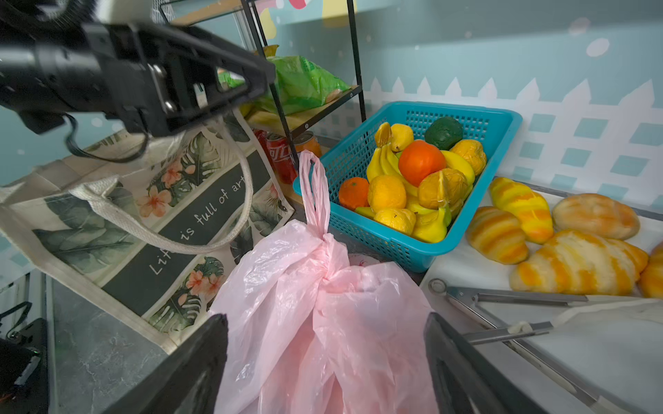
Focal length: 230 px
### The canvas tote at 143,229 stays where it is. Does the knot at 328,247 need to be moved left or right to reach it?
Left

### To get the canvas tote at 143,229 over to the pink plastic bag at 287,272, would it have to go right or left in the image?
Right

